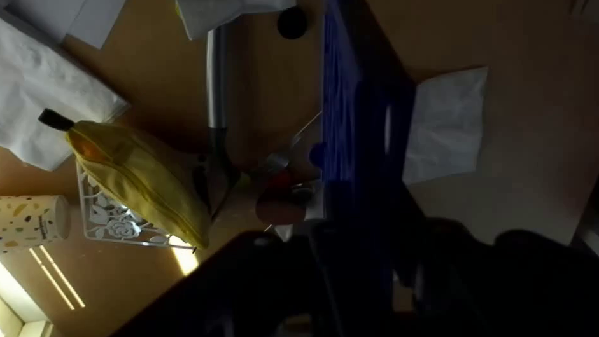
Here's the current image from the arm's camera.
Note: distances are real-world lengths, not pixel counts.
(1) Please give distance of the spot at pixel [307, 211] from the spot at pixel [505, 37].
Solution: They're about 32.3 cm apart.
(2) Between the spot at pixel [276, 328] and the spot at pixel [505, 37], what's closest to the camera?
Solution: Going with the spot at pixel [276, 328].
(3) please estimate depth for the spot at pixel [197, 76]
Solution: That's 52.2 cm.
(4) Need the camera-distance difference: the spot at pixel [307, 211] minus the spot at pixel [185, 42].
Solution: The spot at pixel [307, 211] is 15.5 cm farther back.
